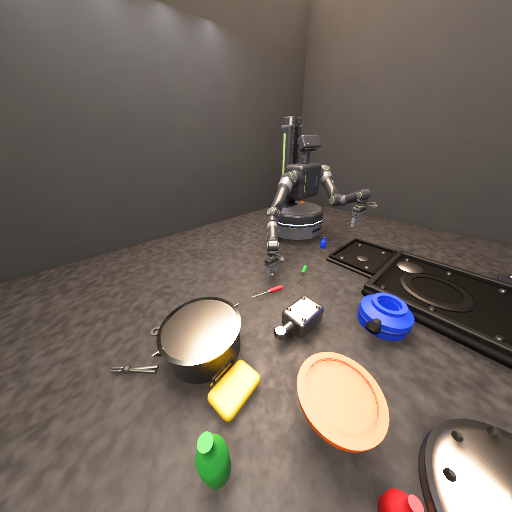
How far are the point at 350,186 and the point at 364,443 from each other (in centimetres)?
250.4

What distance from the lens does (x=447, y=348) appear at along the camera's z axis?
80.7cm

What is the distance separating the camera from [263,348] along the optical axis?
83.3 centimetres

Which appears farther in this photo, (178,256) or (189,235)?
(189,235)

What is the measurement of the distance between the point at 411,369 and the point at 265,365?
578 millimetres

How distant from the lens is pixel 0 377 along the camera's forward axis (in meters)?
0.759

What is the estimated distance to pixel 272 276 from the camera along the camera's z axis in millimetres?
1290

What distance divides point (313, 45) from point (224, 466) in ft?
11.279

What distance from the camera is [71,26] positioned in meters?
1.120

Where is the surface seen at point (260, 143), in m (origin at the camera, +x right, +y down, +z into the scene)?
(0.055, -1.365, 2.258)

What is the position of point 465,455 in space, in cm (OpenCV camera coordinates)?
(55.3, 52.7, 49.1)

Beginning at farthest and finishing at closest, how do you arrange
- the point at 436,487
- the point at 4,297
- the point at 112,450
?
1. the point at 4,297
2. the point at 112,450
3. the point at 436,487

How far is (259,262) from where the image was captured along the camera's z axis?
1451 millimetres

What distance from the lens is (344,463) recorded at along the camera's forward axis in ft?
1.726

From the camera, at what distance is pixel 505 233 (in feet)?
5.086

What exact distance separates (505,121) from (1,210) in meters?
3.559

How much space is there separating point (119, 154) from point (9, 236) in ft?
3.021

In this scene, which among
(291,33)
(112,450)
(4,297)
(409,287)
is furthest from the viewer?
(291,33)

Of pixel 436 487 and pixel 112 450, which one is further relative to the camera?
pixel 112 450

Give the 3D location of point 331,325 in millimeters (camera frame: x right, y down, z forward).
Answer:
(376, 346, 927)

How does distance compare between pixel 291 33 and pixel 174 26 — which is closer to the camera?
pixel 174 26

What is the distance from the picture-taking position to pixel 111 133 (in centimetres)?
139.9

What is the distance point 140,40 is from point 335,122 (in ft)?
6.531
